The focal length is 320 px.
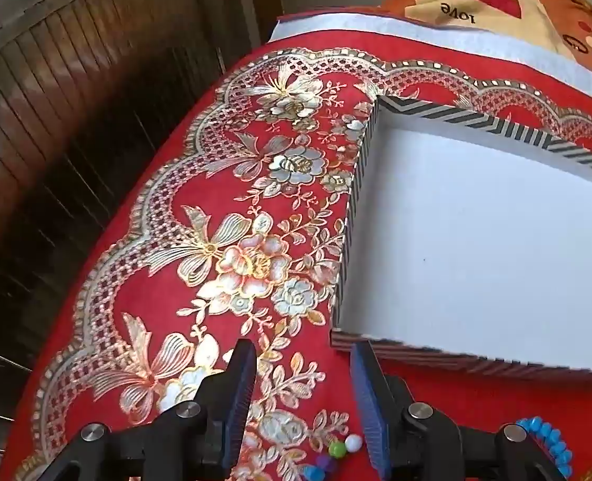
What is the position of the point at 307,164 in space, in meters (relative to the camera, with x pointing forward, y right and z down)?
(0.281, 0.010, -0.067)

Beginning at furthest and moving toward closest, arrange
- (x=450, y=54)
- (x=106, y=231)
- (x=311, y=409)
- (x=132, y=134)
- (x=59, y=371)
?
(x=132, y=134)
(x=450, y=54)
(x=106, y=231)
(x=59, y=371)
(x=311, y=409)

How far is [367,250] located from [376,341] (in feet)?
0.260

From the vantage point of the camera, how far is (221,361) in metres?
0.187

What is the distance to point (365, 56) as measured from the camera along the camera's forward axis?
34.3 cm

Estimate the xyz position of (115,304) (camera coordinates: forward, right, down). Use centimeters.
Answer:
(22.0, -14.0, 4.6)

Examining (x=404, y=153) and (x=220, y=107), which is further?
(x=220, y=107)

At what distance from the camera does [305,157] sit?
0.288 meters

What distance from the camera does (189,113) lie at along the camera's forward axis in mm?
358

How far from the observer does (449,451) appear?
5.7 centimetres

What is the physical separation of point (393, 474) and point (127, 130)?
0.499 m

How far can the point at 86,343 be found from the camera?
0.203 meters

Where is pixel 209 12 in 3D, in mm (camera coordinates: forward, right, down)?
(496, -164, -442)

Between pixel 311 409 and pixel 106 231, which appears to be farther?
pixel 106 231

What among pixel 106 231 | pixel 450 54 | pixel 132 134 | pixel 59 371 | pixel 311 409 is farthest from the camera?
pixel 132 134

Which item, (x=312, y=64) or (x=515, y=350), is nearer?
(x=515, y=350)

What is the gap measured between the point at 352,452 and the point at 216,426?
0.371 ft

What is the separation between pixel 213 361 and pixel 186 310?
4.3 cm

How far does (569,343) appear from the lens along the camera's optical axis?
0.523ft

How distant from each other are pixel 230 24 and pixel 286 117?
0.419m

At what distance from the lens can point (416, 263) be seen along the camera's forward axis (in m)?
0.210

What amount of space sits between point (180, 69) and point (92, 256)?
39.1 centimetres

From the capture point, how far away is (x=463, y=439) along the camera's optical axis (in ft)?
0.216
